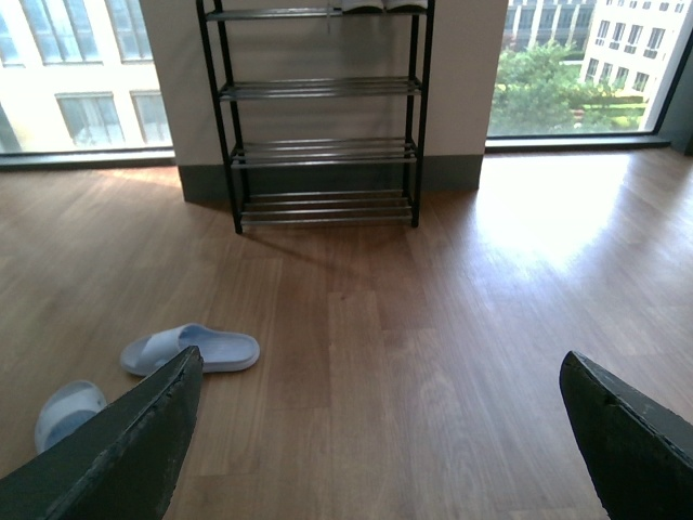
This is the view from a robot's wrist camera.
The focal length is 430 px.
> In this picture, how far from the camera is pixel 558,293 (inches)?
37.6
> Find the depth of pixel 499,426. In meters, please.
0.671
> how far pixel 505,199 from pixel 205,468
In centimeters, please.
115.9
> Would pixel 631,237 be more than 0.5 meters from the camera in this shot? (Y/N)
Y
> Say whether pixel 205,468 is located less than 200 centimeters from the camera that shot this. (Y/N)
Y
